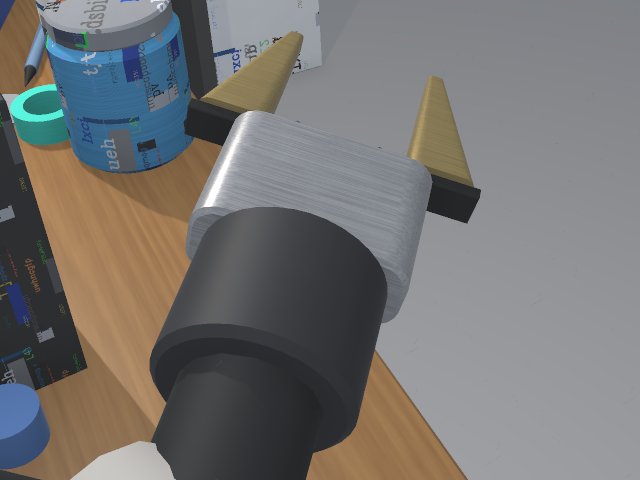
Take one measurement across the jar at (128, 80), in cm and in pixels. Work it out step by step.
Physical span ≈ 8.2 cm
Opposite edges: (58, 92), (187, 71)
Apparent span = √((187 - 58)² + (92 - 71)²) = 131 px
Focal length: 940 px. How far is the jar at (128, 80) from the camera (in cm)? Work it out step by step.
Distance from the camera = focal length · physical span / apparent span = 940 · 8.2 / 131 = 58.8 cm
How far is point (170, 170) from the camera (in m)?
0.617
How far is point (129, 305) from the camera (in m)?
0.520
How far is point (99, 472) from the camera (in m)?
0.260
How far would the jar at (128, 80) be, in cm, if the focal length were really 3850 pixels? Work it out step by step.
Distance from the camera = focal length · physical span / apparent span = 3850 · 8.2 / 131 = 241.0 cm
